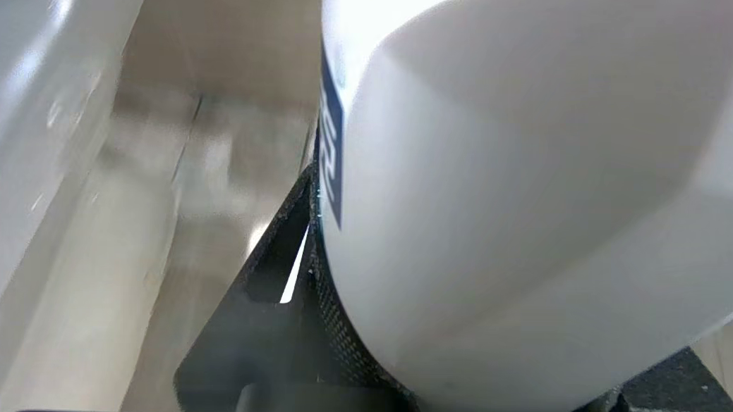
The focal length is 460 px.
Depth to the spot at pixel <156, 168>, please. I need it in cm. No need to be exact. Tell me briefly.
=> Looks like 65 centimeters.
How far does the camera sit from the spot at pixel <162, 46>? I need it in cm. No need to be exact. Answer in a sentence.
=> Its depth is about 63 centimeters.
quick check: the spot at pixel <133, 336> or the spot at pixel <188, 117> closer to cam? Tell me briefly.
=> The spot at pixel <133, 336>, by the look of it.
Guess how far the spot at pixel <196, 277> is from the lens. I need it in cm. No need to be exact. Answer in a sentence.
=> I'd say 59 centimeters.
If you measured straight from the spot at pixel <156, 168> to the spot at pixel <133, 336> with a ruler, what would you get? I need it in cm. No need to be exact. Tell me briefly.
=> approx 23 centimeters
Looking at this photo, is the spot at pixel <147, 256> farther from the camera than the spot at pixel <296, 101>?
=> no
